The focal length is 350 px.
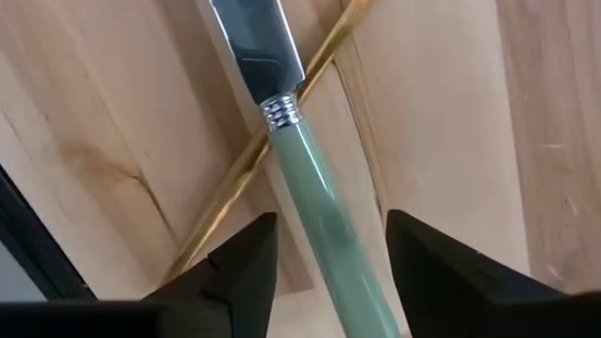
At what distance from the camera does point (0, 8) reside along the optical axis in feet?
0.370

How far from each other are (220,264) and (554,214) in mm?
133

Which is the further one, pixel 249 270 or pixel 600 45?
pixel 600 45

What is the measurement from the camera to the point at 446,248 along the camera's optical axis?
78 millimetres

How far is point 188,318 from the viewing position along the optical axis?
0.138 feet

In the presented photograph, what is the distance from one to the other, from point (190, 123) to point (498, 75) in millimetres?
107

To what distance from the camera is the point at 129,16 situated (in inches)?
4.43

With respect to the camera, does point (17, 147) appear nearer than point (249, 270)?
No

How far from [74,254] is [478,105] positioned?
17.3cm

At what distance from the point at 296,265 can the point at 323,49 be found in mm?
87

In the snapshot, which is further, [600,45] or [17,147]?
[17,147]

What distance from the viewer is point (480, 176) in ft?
0.430

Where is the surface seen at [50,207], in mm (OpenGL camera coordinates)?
(-102, -16, -143)

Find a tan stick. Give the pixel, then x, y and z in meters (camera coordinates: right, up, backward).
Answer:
(241,173), at (-0.022, -0.002, -0.133)

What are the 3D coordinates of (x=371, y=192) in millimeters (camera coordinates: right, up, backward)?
(27, -9, -135)

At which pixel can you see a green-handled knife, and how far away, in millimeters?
(321,211), 114 millimeters

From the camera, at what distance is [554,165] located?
12.8 centimetres

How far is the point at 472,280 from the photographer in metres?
0.063

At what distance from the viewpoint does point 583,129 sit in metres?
0.123
